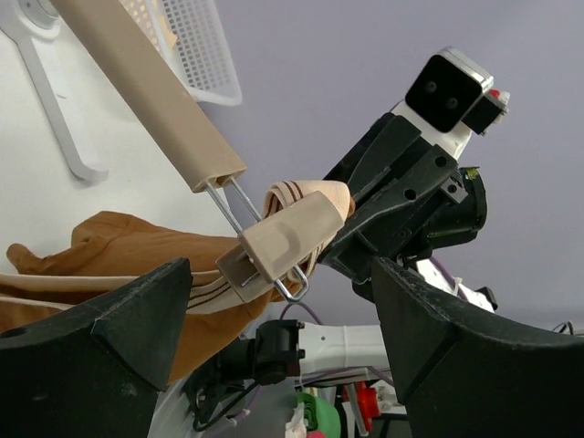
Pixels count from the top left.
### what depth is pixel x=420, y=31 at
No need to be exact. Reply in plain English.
Estimated at 26in.

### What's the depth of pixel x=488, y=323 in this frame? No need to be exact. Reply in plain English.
Estimated at 3in.

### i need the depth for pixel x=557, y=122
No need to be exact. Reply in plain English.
It's 26in away.

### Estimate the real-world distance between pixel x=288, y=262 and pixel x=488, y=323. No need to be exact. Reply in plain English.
That's roughly 3in.

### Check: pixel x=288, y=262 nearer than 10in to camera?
Yes

